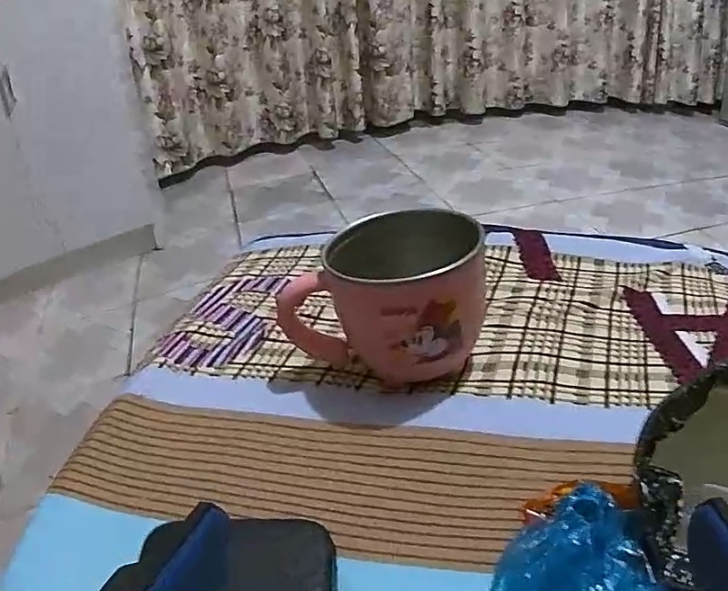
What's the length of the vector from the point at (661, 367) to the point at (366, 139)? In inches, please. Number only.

81.1

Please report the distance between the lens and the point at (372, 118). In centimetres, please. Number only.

223.3

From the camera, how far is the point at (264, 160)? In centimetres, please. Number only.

213.6

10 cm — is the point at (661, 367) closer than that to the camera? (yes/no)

no

